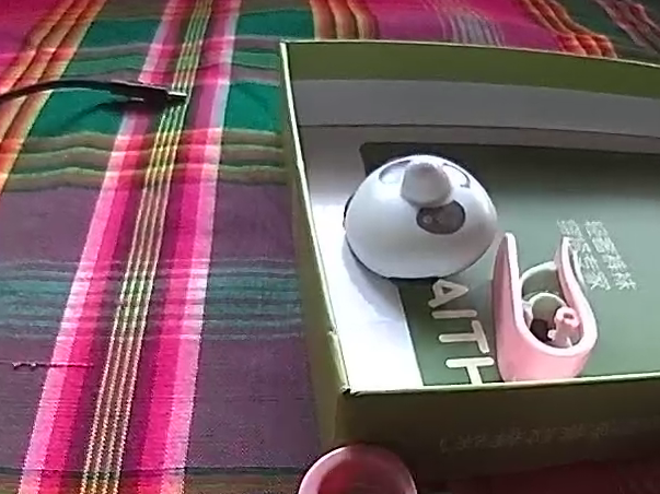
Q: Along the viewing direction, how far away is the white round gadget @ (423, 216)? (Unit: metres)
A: Close to 0.180 m.
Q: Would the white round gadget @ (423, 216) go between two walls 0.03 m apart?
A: No.
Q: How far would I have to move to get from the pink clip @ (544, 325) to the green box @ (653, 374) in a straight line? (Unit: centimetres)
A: I get 4.2 cm.
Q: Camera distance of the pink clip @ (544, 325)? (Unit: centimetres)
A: Approximately 16.6 cm.
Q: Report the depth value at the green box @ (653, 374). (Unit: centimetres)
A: Depth: 12.7 cm.
